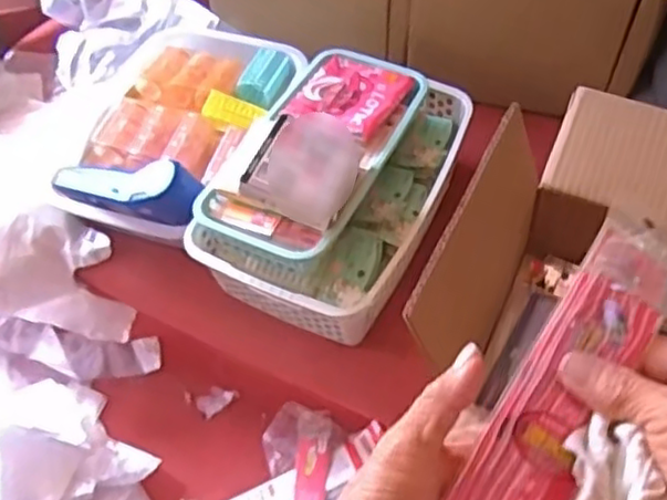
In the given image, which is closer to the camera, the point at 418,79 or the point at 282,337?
the point at 418,79

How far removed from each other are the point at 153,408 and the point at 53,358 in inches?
5.89

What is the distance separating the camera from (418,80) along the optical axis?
75.4 cm

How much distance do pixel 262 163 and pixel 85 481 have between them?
16.39 inches

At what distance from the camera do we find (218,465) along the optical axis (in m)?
0.84

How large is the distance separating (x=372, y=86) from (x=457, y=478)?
19.70 inches

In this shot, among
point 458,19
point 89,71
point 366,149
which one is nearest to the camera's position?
point 366,149

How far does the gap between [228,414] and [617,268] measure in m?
0.62

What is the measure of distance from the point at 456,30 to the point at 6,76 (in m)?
0.61

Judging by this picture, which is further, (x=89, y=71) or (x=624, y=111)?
(x=89, y=71)

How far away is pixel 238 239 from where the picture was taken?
67.6 centimetres

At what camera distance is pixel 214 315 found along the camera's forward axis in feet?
2.87

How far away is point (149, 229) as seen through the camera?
74.9cm

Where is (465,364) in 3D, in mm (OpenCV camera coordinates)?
(56, 47, 306)

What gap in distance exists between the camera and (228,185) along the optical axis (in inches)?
27.27

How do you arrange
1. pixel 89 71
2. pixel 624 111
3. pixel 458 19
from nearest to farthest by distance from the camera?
pixel 624 111
pixel 458 19
pixel 89 71

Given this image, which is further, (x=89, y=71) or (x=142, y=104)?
(x=89, y=71)

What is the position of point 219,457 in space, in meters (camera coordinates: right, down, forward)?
(-0.123, 0.227, 0.849)

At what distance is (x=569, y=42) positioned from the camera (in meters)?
0.78

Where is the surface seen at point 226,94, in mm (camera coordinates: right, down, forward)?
(-121, -178, 824)

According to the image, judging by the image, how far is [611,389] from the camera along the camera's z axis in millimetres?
310

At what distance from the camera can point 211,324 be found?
883mm

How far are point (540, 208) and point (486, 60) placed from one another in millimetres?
268
